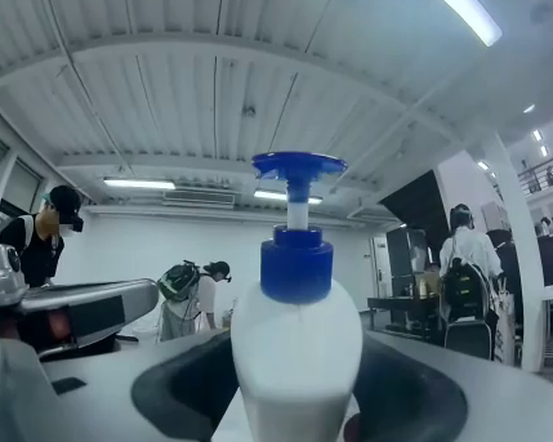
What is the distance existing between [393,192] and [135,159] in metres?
4.046

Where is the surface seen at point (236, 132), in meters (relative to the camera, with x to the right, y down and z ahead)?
(-0.478, -1.033, 2.183)

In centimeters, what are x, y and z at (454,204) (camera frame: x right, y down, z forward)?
(237.6, -26.3, 199.8)

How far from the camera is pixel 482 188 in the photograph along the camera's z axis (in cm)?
245.2

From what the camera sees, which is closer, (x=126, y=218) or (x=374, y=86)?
(x=374, y=86)

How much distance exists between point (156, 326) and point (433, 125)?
479.2 centimetres

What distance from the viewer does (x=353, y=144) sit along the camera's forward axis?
2.323 metres

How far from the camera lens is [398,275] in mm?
2686

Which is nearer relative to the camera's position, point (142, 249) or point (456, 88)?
point (456, 88)

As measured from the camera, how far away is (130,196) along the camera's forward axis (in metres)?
3.339

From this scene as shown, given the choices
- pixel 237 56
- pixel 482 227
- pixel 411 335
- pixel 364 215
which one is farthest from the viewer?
pixel 364 215

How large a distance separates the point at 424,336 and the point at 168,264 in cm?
411.4

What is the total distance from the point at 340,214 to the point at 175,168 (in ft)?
11.150

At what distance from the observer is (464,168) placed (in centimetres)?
239.8

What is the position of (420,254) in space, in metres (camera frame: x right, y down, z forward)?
(2.313, 0.526, 2.601)

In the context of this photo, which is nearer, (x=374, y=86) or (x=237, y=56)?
(x=237, y=56)

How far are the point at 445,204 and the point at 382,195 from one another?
1171mm

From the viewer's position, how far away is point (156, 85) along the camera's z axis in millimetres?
1530

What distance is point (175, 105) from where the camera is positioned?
5.829 ft

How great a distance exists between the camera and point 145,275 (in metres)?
3.277

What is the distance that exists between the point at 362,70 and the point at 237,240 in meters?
3.374

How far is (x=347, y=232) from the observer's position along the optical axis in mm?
4510

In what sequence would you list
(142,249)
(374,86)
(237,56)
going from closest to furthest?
(237,56), (374,86), (142,249)
